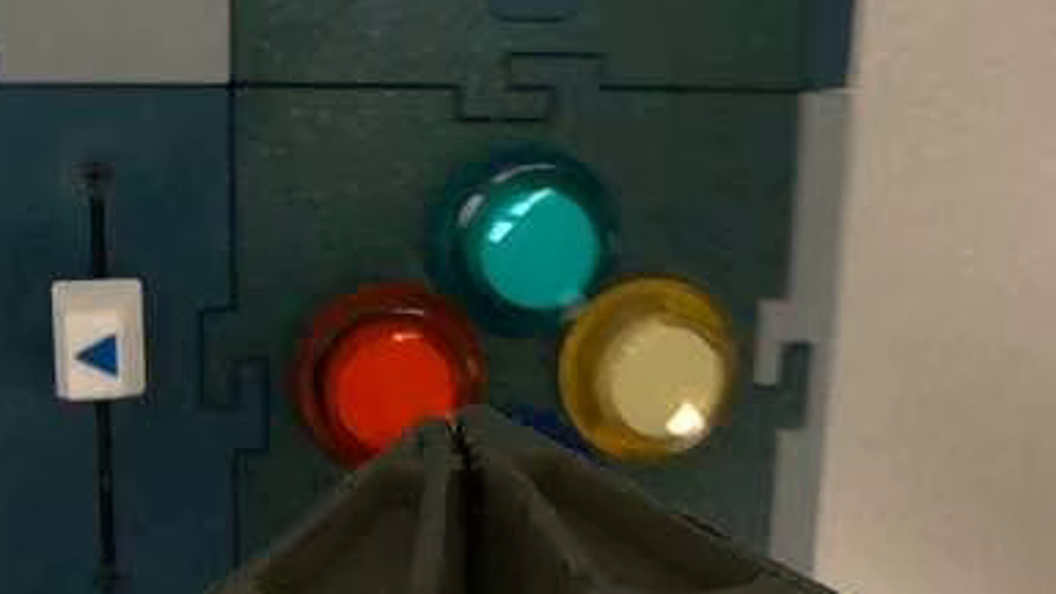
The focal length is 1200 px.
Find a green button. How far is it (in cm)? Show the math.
Position in the image: (537, 243)
Opposite edges: (466, 247), (600, 247)
Size in the image = 600 - 466 = 134 px
Actual size ~ 2.3 cm
Distance = focal length * actual size / size in the image = 1200 * 2.3 / 134 = 20.6 cm
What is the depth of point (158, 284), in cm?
19.7
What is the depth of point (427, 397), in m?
0.199
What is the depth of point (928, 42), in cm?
30.5
